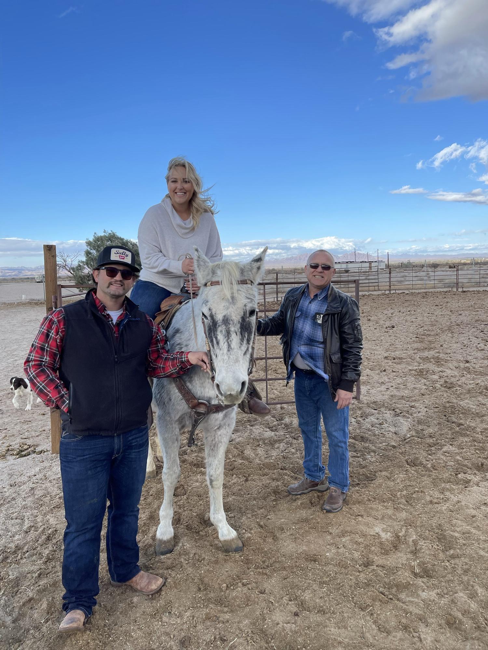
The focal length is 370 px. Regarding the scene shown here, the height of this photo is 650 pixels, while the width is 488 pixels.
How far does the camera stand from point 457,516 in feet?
11.4

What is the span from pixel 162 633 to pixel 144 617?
0.20 metres

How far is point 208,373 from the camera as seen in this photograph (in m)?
3.04

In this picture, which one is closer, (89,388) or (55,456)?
(89,388)

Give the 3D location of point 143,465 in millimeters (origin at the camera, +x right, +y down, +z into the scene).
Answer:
(-747, 1047, 2762)

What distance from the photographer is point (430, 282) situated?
105 ft

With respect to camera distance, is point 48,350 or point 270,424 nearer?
point 48,350

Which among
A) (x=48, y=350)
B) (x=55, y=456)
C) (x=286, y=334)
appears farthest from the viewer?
(x=55, y=456)

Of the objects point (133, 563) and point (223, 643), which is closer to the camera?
point (223, 643)

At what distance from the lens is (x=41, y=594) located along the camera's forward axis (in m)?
2.84

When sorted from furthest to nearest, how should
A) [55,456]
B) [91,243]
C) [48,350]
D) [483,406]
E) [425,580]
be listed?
[91,243]
[483,406]
[55,456]
[425,580]
[48,350]

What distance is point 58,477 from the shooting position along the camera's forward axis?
4582 mm

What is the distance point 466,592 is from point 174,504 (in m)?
2.69

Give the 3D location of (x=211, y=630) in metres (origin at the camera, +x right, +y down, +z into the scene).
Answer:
(-0.21, 2.01, 2.44)

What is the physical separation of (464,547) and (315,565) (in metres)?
1.27

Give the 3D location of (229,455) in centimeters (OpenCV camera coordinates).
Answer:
(-20, 177, 503)

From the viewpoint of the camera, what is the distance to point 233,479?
443cm

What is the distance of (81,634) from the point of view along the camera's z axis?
95.0 inches

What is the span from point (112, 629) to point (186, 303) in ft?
8.17

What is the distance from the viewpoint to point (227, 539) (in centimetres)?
327

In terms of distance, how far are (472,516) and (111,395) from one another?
11.3 feet

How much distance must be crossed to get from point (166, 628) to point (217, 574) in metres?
0.57

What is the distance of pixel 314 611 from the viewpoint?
2.55 m
